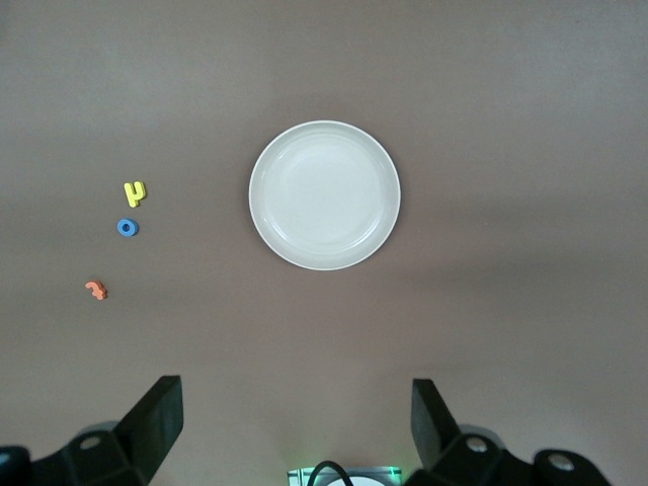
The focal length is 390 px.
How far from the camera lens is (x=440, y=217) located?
21.40 inches

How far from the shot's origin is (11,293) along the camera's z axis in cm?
58.8

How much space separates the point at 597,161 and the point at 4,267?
85.6cm

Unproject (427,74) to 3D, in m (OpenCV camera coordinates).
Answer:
(0.128, -0.215, 0.493)

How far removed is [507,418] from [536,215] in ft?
1.111

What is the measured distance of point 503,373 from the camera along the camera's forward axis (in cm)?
61.1

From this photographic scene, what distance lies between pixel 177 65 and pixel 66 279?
1.167 feet

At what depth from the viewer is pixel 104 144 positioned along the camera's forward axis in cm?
52.4

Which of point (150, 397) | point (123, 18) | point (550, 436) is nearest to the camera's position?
point (150, 397)

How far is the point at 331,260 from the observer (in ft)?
1.807

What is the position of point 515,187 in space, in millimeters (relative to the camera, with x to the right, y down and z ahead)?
(258, -77, 531)

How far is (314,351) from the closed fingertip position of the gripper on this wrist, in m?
0.456

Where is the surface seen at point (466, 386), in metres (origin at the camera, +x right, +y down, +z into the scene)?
(0.222, 0.225, 0.619)

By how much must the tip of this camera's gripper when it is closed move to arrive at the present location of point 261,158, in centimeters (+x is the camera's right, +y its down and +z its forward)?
(-7.2, -16.9, 33.4)

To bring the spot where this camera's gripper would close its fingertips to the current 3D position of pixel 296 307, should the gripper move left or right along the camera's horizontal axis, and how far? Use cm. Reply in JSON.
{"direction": "left", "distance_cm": 3.5}

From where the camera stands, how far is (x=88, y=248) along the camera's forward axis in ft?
1.858

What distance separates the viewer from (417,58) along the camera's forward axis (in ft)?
1.600

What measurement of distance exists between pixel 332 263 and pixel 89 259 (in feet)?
1.171

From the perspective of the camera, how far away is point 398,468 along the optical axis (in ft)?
2.188

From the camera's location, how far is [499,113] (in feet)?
1.655

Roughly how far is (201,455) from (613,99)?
2.677 feet

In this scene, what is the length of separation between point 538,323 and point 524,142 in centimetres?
27.0

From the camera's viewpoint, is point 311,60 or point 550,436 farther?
point 550,436

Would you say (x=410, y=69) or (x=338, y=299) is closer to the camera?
(x=410, y=69)

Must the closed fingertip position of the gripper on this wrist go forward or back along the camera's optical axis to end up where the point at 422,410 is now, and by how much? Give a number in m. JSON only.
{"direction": "back", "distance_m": 0.034}

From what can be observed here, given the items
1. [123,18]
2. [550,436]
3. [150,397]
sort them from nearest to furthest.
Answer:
[150,397] → [123,18] → [550,436]
